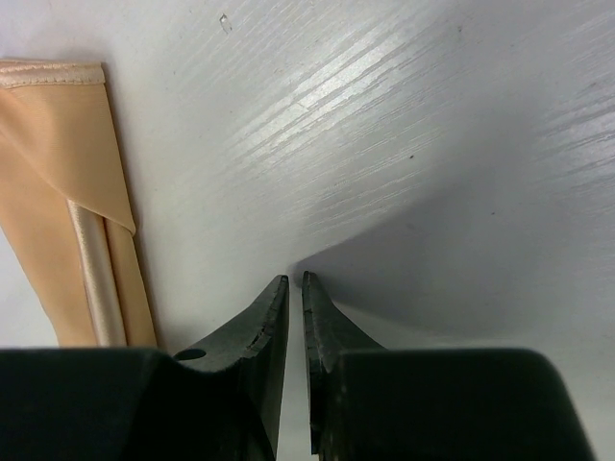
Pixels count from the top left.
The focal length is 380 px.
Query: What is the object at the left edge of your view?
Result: It's a folded piece of orange-tan cloth with a shiny, paler trim.
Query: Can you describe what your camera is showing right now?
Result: I'm looking down at a smooth, pale grey surface with a few small dark specks and some soft streaks of light on it. A folded piece of orange-tan fabric with a shiny trim lies along the left side. The dark tips of my gripper show at the bottom, and a soft shadow falls across the surface.
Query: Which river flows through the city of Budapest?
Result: The Danube
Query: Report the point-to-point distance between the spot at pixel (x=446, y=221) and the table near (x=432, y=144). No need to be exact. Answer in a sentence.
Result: They're about 24 millimeters apart.
